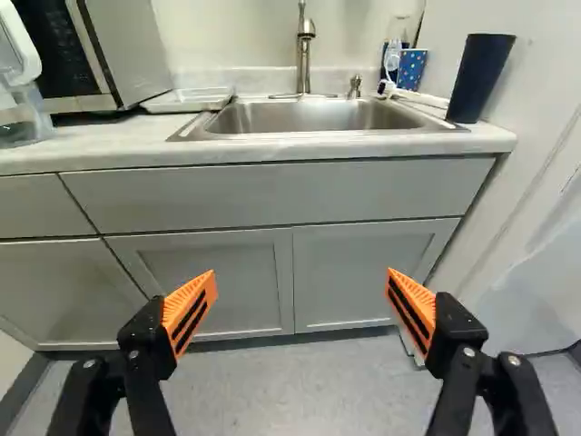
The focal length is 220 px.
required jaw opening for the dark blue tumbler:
8 centimetres.
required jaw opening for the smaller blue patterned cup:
9 centimetres.
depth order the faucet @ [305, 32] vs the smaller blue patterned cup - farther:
The smaller blue patterned cup.
